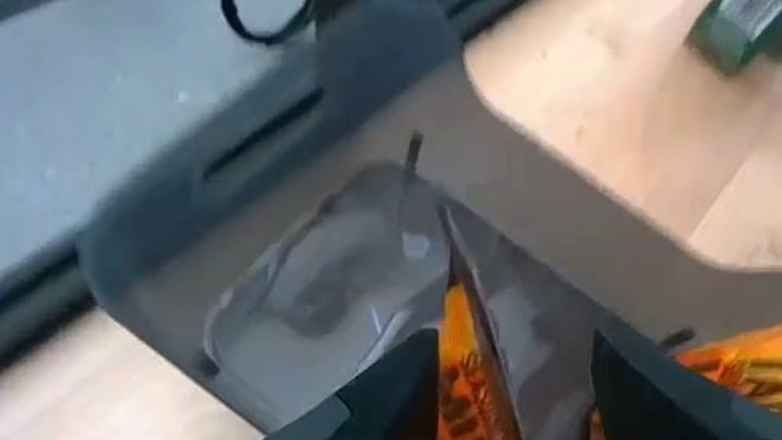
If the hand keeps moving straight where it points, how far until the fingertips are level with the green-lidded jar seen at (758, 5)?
226mm along the approach axis.
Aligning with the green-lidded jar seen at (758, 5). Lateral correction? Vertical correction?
154mm to the right and 95mm up.
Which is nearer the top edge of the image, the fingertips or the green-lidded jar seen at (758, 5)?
The green-lidded jar seen at (758, 5) is nearer the top of the image than the fingertips.
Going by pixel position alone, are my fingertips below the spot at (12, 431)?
No.
